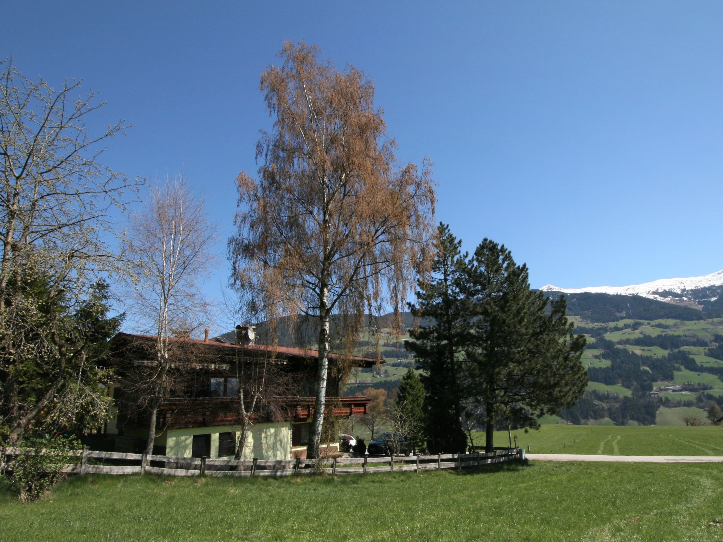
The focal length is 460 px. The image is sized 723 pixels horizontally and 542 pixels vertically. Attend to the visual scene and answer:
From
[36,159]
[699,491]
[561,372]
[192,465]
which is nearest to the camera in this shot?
[36,159]

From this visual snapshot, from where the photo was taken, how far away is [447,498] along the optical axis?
14.7 metres

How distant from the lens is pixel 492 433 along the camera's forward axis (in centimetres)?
2892

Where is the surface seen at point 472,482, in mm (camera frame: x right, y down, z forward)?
(4601, 8798, 19141)

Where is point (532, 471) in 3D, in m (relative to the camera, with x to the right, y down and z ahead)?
(9.22, 10.79, 24.77)

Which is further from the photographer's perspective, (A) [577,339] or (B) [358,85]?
(A) [577,339]

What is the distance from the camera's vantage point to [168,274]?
1697cm

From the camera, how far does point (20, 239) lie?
780 centimetres

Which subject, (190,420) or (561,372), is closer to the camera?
(190,420)

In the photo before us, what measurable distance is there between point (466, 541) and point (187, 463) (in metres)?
9.99

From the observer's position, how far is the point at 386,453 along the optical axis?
30.0 m

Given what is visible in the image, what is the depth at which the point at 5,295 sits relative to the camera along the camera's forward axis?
25.2 ft

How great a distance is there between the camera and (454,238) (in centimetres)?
3086

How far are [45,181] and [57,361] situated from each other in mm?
7341

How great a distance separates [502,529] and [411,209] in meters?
11.5

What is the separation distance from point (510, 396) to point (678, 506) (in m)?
13.5

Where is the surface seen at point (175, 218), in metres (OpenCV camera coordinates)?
(-7.19, -2.02, 17.78)

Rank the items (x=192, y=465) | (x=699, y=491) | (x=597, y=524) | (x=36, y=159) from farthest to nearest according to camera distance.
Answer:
(x=699, y=491) → (x=192, y=465) → (x=597, y=524) → (x=36, y=159)

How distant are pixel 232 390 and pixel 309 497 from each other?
346 inches

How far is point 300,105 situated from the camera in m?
18.8

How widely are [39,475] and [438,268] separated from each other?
23.6 m

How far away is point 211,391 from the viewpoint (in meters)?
21.9
